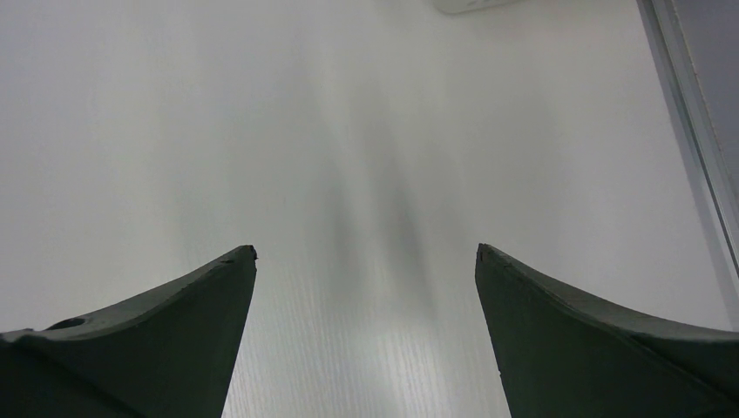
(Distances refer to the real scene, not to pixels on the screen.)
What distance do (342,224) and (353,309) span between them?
0.055 meters

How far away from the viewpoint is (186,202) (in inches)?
9.45

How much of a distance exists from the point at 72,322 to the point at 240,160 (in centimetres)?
17.8

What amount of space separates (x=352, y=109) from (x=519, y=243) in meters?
0.144

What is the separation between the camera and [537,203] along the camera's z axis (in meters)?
0.256

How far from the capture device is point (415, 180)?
0.252 m

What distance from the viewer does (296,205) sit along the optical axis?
244mm

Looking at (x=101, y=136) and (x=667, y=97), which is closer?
(x=101, y=136)

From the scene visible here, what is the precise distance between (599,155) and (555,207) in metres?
0.051

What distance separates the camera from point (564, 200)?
0.257 m

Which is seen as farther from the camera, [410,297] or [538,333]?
[410,297]

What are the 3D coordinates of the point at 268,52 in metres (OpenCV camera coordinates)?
(-0.068, -0.108, 0.256)

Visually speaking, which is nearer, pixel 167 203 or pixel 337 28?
pixel 167 203

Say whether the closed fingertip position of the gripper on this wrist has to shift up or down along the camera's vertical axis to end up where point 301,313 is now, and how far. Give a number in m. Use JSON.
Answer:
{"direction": "down", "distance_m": 0.047}

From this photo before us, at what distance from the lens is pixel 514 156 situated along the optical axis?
0.259 m

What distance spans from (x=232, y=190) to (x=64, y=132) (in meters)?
0.114

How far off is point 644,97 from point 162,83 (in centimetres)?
33.9

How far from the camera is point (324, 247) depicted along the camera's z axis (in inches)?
9.54

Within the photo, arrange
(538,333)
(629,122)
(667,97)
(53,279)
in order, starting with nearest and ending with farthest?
(538,333)
(53,279)
(629,122)
(667,97)

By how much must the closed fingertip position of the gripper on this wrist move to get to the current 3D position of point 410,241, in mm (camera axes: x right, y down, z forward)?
(29, 3, 97)

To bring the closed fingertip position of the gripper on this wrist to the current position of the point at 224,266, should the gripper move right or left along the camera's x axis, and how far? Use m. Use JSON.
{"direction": "left", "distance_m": 0.044}

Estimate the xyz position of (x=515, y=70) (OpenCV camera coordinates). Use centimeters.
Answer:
(10.5, -10.0, 26.7)

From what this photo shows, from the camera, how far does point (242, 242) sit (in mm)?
239

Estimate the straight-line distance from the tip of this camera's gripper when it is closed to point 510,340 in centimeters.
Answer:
6.1

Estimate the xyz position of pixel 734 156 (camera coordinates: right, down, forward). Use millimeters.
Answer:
(287, -43, 293)

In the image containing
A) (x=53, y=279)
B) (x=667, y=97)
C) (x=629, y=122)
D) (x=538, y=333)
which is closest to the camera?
(x=538, y=333)

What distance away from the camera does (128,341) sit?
0.071 metres
